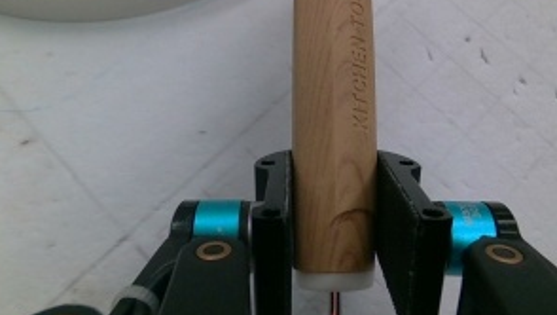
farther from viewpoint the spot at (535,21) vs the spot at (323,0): the spot at (535,21)
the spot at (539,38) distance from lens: 15.4 centimeters
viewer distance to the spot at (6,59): 14.6 centimeters
